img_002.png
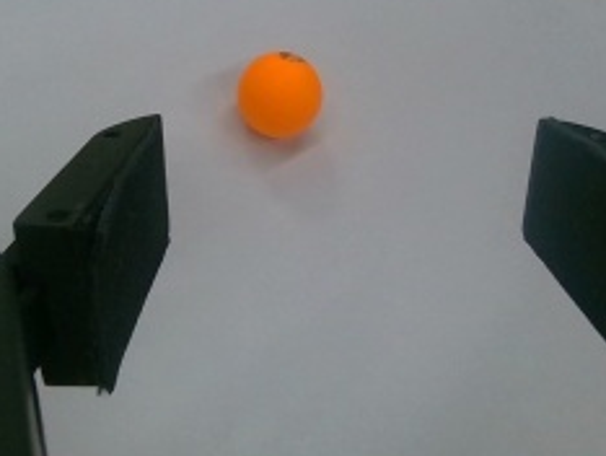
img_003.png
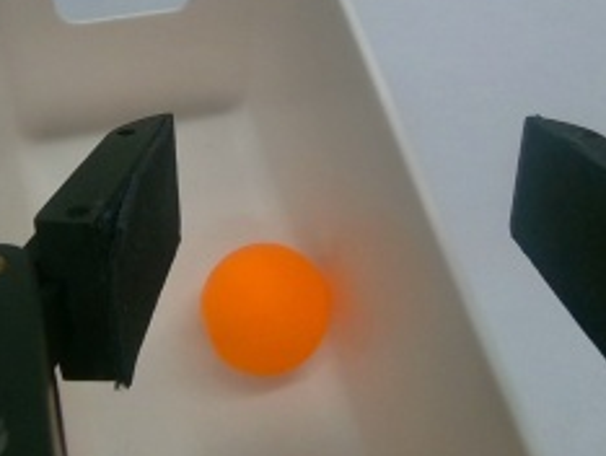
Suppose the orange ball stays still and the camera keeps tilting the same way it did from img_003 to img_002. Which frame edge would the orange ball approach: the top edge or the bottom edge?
the top edge

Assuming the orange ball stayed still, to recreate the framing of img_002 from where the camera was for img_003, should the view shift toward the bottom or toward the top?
toward the bottom

